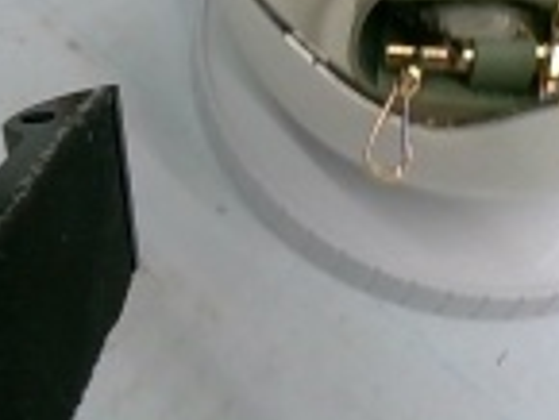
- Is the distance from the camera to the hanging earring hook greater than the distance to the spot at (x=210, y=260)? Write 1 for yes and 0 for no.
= 0
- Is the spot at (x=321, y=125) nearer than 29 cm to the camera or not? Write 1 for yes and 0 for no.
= 1
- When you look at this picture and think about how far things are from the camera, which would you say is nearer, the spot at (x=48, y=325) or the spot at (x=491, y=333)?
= spot at (x=48, y=325)
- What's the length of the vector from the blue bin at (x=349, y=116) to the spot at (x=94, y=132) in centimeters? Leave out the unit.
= not in frame
